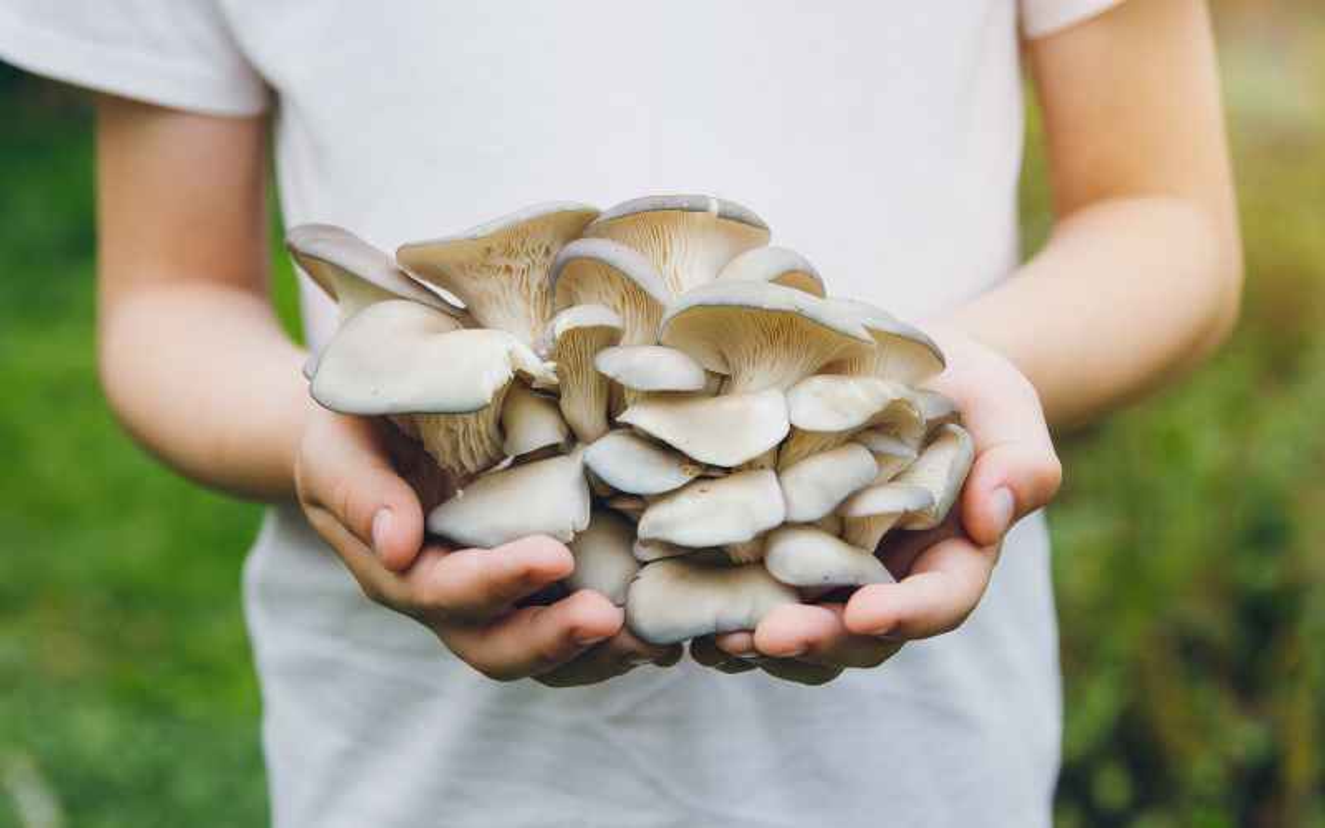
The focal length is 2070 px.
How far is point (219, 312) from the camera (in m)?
0.725
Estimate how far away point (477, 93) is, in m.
0.671
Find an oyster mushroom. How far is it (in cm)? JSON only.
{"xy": [426, 378], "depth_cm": 54.1}
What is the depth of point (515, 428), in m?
0.573
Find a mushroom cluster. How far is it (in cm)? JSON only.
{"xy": [645, 399], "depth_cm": 56.6}
